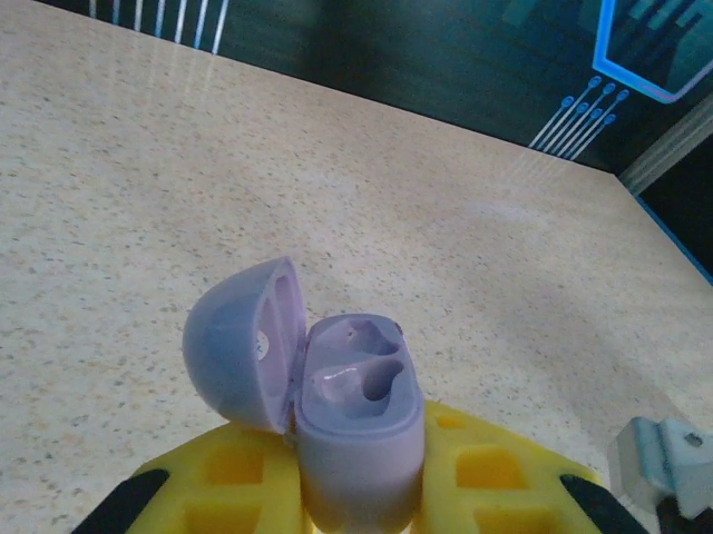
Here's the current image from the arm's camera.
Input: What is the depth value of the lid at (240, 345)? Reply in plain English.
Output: 59 millimeters or so.
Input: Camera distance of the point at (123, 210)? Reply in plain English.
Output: 281 millimeters, roughly.
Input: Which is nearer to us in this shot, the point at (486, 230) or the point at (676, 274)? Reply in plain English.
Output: The point at (486, 230) sits closer.
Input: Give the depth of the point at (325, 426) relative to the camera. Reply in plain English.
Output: 60 millimeters from the camera.
